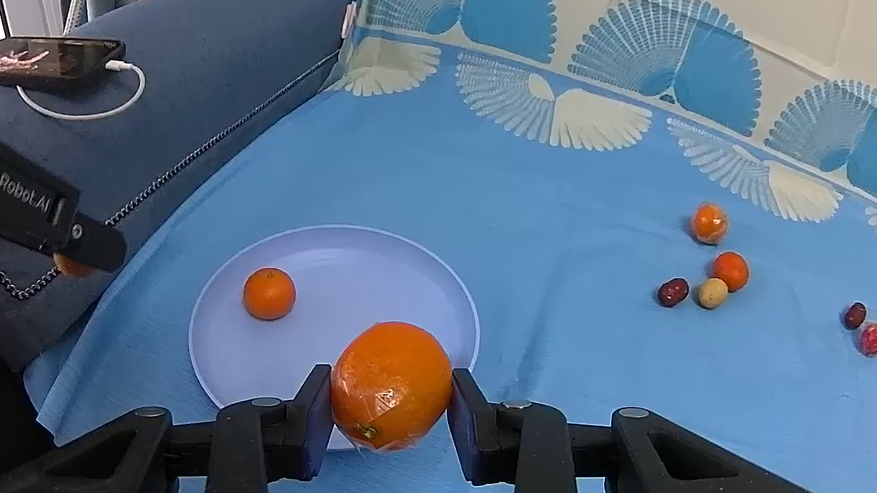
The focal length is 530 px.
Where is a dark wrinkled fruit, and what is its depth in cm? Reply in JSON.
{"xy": [673, 290], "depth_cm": 39.8}
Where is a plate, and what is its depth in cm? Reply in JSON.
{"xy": [355, 277], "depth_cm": 40.7}
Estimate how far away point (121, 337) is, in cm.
35.3
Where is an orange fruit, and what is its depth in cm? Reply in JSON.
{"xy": [391, 383], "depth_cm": 12.4}
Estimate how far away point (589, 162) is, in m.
0.559
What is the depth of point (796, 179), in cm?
55.2
